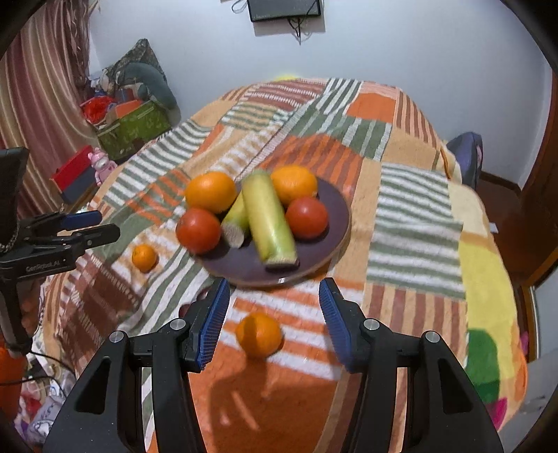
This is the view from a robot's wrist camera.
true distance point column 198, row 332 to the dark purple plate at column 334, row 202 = 9 inches
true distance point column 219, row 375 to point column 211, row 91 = 63 inches
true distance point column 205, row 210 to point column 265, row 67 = 51 inches
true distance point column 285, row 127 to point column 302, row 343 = 15 inches
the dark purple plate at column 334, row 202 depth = 10 inches
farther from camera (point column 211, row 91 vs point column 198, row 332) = point column 211, row 91
